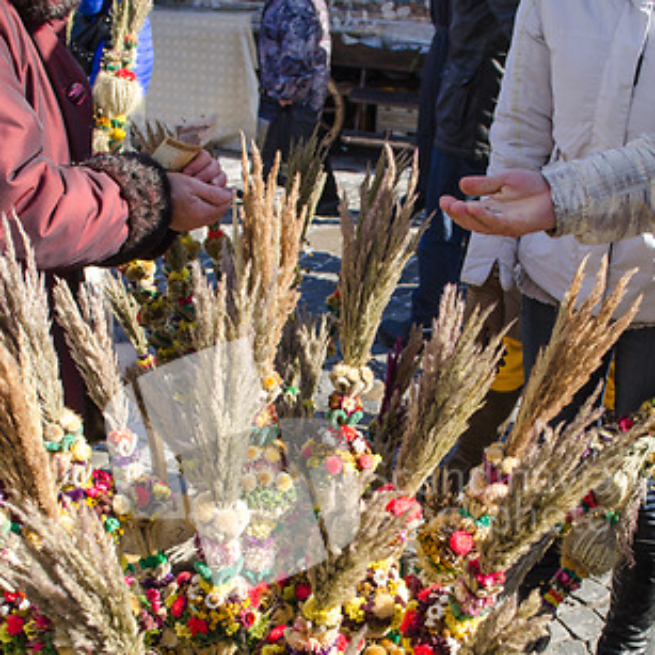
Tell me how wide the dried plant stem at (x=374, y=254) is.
About 0.09 metres.

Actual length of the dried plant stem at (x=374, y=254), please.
Around 0.29 metres long.

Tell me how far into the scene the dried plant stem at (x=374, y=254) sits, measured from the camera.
Somewhere near 1.59 metres.

